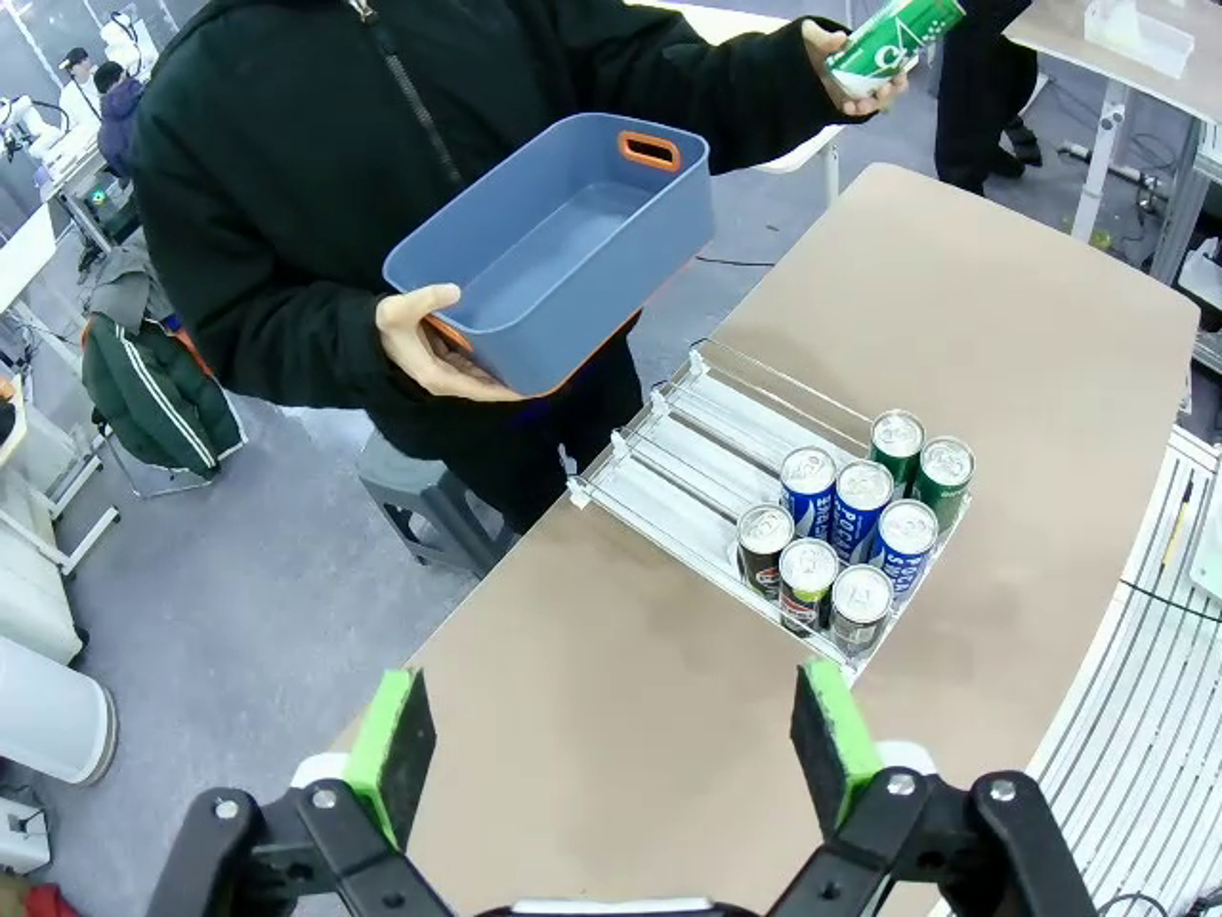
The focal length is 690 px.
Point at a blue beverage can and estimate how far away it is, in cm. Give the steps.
Location: (808, 469)
Endpoints: (785, 493), (833, 493)
Size in the image = 833 - 785 = 48 px
Actual size ≈ 4.3 cm
Distance = focal length · actual size / size in the image = 690 · 4.3 / 48 = 61.8 cm
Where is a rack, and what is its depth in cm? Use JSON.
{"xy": [707, 447], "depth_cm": 79.6}
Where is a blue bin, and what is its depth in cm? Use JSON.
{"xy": [562, 239], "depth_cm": 68.0}
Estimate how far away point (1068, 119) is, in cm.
232.0
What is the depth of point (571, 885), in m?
0.57
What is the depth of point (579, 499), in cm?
79.3
